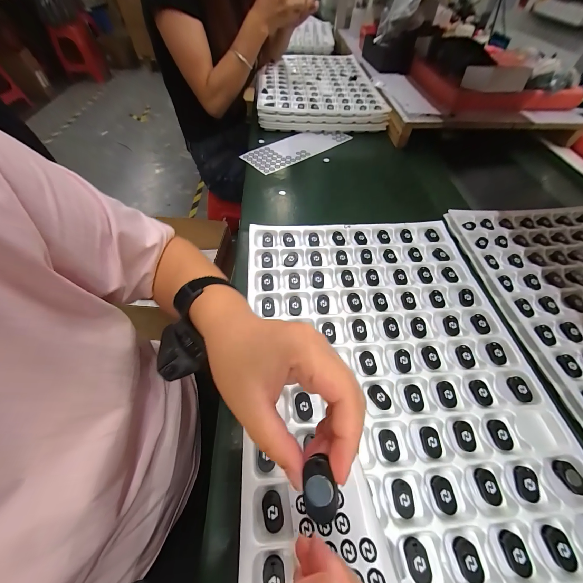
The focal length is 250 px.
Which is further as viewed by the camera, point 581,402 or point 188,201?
point 188,201

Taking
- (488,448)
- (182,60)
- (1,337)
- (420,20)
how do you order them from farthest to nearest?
(420,20)
(182,60)
(488,448)
(1,337)

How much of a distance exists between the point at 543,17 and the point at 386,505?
2.817 m

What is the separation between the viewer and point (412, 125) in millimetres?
600

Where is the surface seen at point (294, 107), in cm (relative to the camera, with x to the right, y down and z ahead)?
(0.8, -47.6, 63.5)

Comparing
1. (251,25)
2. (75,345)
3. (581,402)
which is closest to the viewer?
(75,345)

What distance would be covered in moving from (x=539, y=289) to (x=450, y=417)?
0.885 ft

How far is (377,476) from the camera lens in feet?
0.797

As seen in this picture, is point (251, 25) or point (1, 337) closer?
point (1, 337)

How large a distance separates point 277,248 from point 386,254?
18.5cm

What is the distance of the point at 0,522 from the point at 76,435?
5.2 cm

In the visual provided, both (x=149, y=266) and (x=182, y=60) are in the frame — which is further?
(x=182, y=60)

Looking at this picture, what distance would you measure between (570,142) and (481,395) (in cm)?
79.5

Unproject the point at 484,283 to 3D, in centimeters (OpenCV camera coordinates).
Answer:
(31.4, -1.3, 40.0)

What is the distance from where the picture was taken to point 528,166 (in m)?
0.660

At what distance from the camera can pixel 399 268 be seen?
0.393 m

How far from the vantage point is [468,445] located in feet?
0.863

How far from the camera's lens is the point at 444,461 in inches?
9.94

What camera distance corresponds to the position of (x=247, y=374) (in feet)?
0.477

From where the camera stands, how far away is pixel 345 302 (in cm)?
36.8

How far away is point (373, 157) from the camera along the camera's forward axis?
64.3 cm

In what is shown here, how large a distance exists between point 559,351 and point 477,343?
0.110m

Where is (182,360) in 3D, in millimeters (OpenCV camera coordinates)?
(-98, 62, 220)
